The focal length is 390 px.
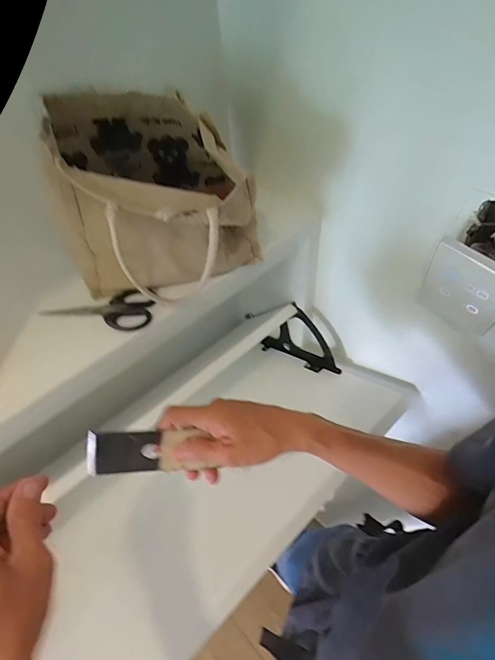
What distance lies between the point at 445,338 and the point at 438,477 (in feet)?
0.611

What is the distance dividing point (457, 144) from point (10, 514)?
47.2 centimetres

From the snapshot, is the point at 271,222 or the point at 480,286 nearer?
the point at 480,286

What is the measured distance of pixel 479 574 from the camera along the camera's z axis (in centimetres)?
20.9

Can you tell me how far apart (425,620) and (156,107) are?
50.0cm

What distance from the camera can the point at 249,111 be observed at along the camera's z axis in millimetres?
523

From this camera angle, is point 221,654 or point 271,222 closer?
point 271,222

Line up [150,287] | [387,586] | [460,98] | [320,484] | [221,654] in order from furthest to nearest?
[221,654] → [320,484] → [150,287] → [387,586] → [460,98]

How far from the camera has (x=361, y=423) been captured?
0.619m

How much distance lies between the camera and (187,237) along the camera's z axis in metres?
0.398

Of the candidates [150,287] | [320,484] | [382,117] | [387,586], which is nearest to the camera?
[387,586]

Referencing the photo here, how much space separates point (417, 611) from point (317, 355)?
0.467 m

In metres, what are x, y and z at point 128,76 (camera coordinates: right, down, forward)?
(-0.194, -0.413, 0.637)

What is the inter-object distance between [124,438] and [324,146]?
1.314ft

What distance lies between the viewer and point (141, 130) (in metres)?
0.452

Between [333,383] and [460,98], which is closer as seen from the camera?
[460,98]

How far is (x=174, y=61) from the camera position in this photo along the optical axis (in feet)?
1.870

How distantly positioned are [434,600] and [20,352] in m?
0.420

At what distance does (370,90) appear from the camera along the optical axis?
13.36 inches

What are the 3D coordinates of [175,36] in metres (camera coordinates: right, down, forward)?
(-0.099, -0.405, 0.538)

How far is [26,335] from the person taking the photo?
0.420 meters

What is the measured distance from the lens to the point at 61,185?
369 millimetres

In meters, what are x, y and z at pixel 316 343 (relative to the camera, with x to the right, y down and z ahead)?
(0.122, 0.024, 0.682)
